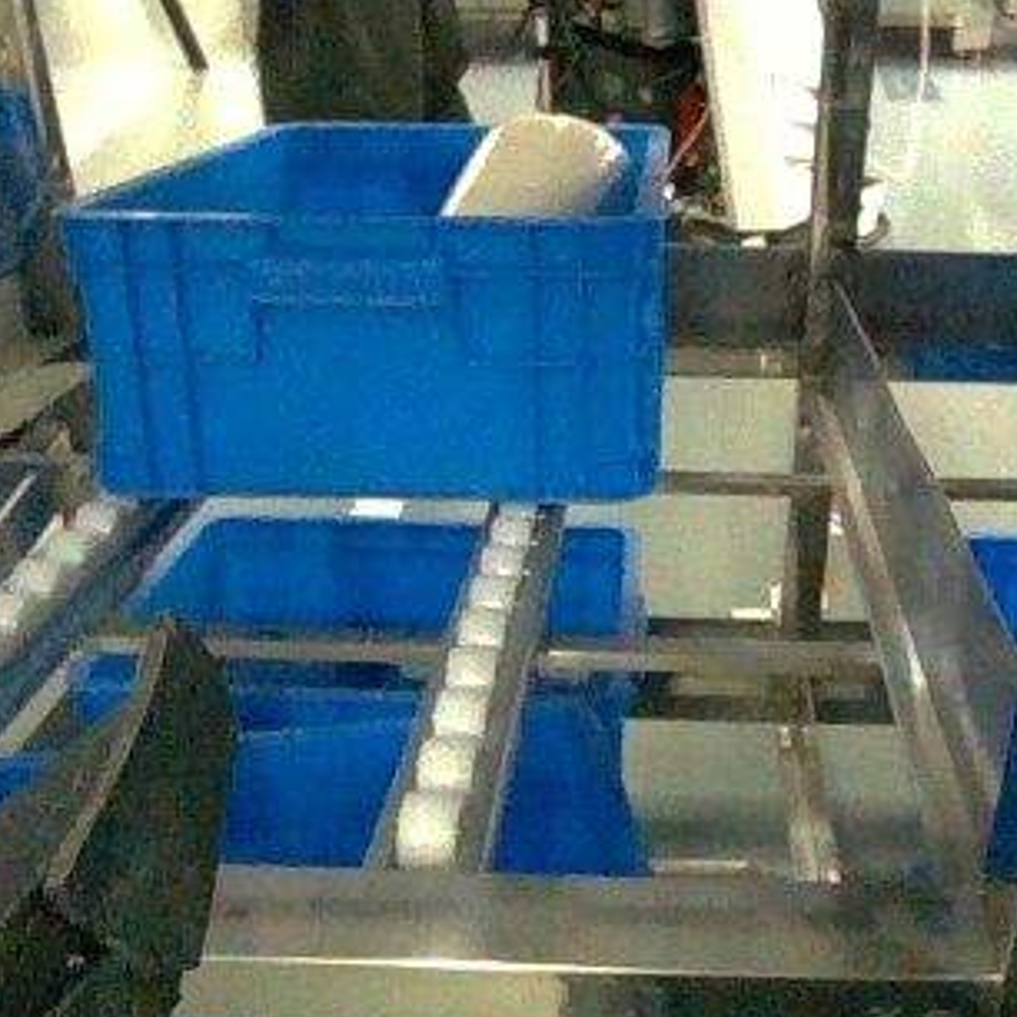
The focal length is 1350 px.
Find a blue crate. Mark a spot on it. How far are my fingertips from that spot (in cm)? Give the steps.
Where the fingertips would meet: at (797, 700), depth ≈ 10.0 cm
Blue crate: at (300, 334), depth ≈ 71.1 cm
Forward = object depth − fingertip depth = 71.1 − 10.0 = 61.1 cm
Right of the fingertips ≈ -20.9 cm
Down from the fingertips ≈ -5.5 cm
Straight-line distance = √(forward² + right² + down²) = √(61.1² + (-20.9)² + (-5.5)²) = 64.8 cm
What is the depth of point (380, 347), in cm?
71.3
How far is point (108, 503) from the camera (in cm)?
75.4
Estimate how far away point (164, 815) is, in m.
0.088
